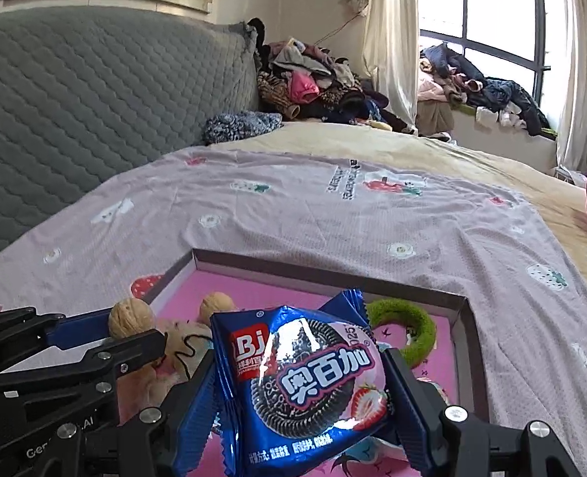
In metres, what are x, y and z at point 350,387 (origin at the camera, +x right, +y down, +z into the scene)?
(0.018, 0.048, 0.089)

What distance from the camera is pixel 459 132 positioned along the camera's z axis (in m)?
2.21

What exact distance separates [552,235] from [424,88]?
82.61 inches

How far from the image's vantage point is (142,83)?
791mm

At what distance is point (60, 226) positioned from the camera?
0.44m

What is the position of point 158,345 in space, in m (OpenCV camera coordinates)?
(-0.081, 0.061, 0.160)

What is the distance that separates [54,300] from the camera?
0.945ft

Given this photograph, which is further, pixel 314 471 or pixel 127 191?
pixel 127 191

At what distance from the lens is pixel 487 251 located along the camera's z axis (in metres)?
0.38

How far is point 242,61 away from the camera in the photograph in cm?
134.4

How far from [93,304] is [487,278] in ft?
1.54

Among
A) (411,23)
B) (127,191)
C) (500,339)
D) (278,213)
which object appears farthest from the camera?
(411,23)

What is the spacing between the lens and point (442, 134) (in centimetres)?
197.2

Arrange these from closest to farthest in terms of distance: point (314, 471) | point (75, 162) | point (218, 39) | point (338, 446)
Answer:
1. point (338, 446)
2. point (314, 471)
3. point (75, 162)
4. point (218, 39)

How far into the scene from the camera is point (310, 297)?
0.31 metres

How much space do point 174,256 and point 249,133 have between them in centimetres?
86.8

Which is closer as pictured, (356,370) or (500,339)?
(356,370)

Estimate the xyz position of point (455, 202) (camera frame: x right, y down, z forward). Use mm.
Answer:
(318, -79, 540)

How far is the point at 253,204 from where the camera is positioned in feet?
1.61

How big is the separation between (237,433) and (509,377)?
0.838ft

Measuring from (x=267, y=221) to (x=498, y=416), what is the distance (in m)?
0.37

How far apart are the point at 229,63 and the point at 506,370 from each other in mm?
1490

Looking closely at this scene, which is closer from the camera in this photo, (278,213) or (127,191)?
(278,213)
